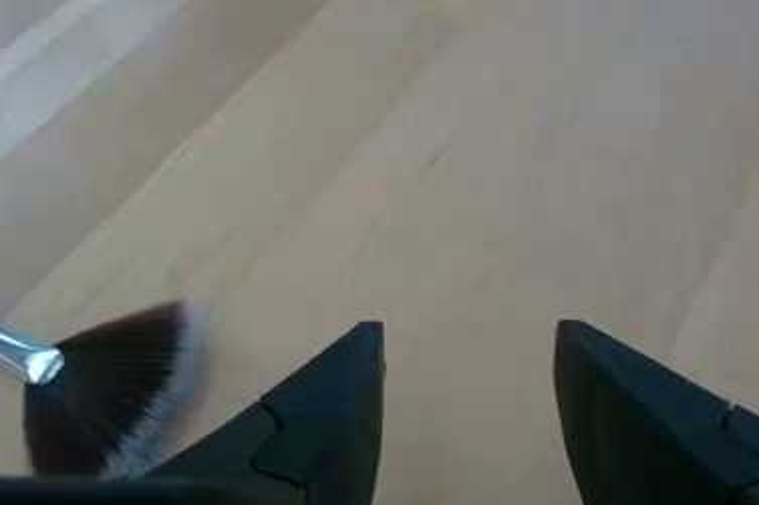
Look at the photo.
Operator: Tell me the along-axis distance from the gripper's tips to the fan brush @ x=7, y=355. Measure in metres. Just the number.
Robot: 0.038
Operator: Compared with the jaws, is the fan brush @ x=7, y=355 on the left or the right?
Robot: left
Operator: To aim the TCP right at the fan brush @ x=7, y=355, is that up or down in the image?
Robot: down
